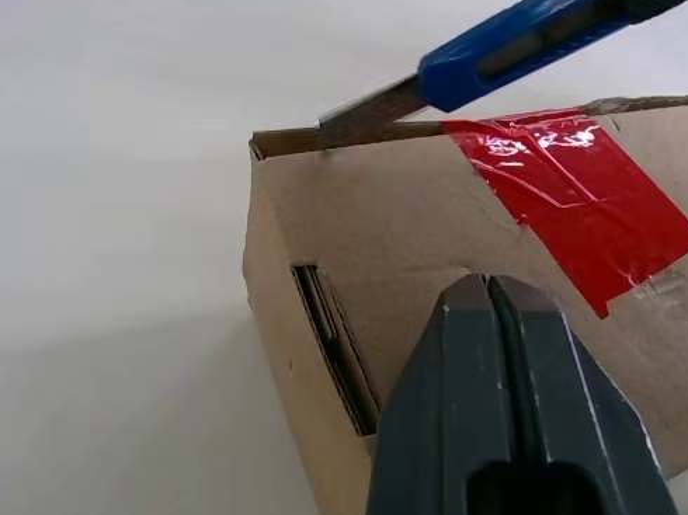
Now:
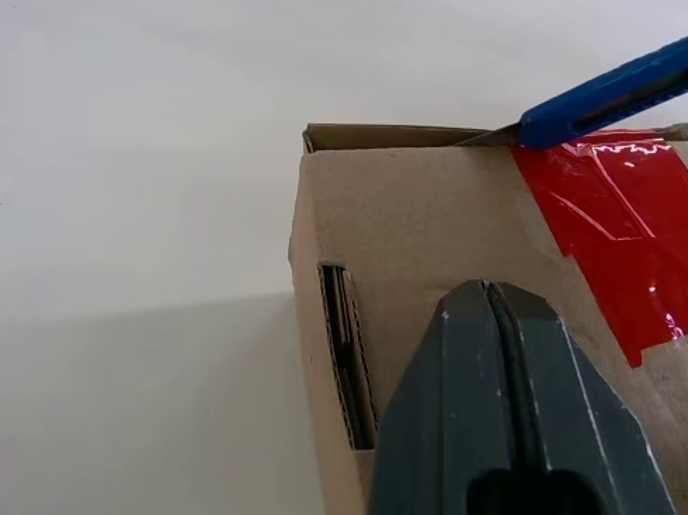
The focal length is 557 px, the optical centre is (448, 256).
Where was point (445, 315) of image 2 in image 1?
on the gripper
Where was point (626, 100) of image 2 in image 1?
moved
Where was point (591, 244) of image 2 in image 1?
moved
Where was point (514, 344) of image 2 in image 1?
on the gripper
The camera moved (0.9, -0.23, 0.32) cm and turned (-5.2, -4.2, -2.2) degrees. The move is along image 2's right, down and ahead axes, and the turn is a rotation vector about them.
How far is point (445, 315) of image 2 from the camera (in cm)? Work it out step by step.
Match in image 1: it moves with the camera, so can't triangulate
Depth by eye ≈ 8.8 cm
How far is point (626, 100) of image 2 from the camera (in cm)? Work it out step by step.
Match in image 1: it moved, so can't triangulate
Depth by eye ≈ 12.1 cm
